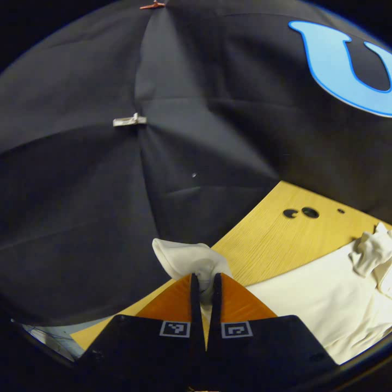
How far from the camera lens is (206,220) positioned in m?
0.645

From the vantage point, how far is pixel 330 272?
22.8cm

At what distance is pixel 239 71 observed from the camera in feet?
1.154

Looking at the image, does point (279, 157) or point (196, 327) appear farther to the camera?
point (279, 157)

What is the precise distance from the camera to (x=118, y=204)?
1.707 feet

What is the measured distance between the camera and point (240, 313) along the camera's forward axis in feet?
0.237

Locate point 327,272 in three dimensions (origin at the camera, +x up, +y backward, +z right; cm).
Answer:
(-16.6, -23.0, 24.9)

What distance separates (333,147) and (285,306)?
42.4 centimetres

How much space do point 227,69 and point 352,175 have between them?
1.599ft

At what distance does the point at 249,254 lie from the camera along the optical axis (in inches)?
11.94

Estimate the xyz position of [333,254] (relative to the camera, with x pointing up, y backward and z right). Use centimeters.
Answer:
(-14.0, -26.6, 29.1)

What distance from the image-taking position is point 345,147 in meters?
0.300

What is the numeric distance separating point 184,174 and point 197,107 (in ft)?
0.821

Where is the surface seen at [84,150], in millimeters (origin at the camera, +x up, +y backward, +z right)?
(147, -408, -319)

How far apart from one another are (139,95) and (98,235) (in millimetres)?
520

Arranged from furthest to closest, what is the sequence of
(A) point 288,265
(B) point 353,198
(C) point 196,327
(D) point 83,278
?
(D) point 83,278, (B) point 353,198, (A) point 288,265, (C) point 196,327

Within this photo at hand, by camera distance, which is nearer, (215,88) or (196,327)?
(196,327)

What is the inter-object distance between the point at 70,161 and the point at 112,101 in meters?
0.224

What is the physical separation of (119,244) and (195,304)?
21.81 inches

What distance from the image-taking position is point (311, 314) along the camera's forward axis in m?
0.163

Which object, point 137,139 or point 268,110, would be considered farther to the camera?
point 137,139

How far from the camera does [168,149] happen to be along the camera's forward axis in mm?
524

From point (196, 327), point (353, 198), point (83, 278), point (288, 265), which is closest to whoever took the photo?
point (196, 327)
